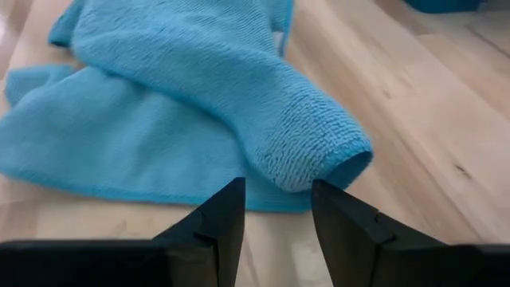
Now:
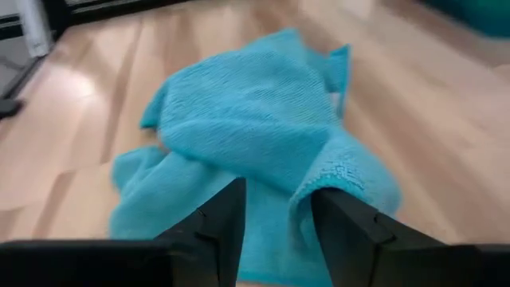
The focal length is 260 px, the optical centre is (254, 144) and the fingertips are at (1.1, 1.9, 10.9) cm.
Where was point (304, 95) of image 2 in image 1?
[246, 27]
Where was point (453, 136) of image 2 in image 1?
[381, 87]
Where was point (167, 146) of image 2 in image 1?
[82, 59]
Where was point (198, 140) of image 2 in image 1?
[119, 52]
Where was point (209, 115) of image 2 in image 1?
[139, 30]
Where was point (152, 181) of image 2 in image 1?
[58, 93]
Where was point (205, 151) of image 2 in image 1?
[130, 66]
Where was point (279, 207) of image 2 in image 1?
[211, 135]
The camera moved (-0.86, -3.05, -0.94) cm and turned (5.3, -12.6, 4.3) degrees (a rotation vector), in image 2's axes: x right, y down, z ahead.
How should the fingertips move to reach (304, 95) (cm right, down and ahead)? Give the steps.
In image 1: (246, 27)
Lens distortion: small
Without the rotation = (246, 27) rotated by (-5.3, 12.6, -4.3) degrees = (295, 52)
Parallax in y = 52 - 95 = -43 px
Pixels from centre = 52 - 144 = -92 px
Depth = (focal length × move down - pixels from centre × move ahead) / parallax = (260 × (-3.05) - (-92) × (-0.94)) / (-43) = (-793 - 86.48) / (-43) = -879.48 / (-43) = 20.5 cm
Right of the camera = (x - centre x) × depth / focal length = (304 - 254) × 20.5 / 260 = 3.9 cm
Down from the camera = (y - centre y) × depth / focal length = (95 - 144) × 20.5 / 260 = -3.9 cm
From the fingertips = (right, down, depth) - fingertips = (3.9, -3.9, 20.5) - (1.1, 1.9, 10.9) = (2.8, -5.8, 9.6) cm
Would closing now pinch that exact spot? no
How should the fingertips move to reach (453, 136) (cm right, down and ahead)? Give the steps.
In image 1: (381, 87)
Lens distortion: small
Without the rotation = (381, 87) rotated by (-5.3, 12.6, -4.3) degrees = (454, 93)
Parallax in y = 93 - 136 = -43 px
Pixels from centre = 93 - 144 = -51 px
Depth = (focal length × move down - pixels from centre × move ahead) / parallax = (260 × (-3.05) - (-51) × (-0.94)) / (-43) = (-793 - 47.94) / (-43) = -840.94 / (-43) = 19.6 cm
Right of the camera ≈ 15.2 cm
Down from the camera ≈ -0.6 cm
From the fingertips = (right, down, depth) - fingertips = (15.2, -0.6, 19.6) - (1.1, 1.9, 10.9) = (14.1, -2.5, 8.7) cm
Would closing now pinch that exact spot? no
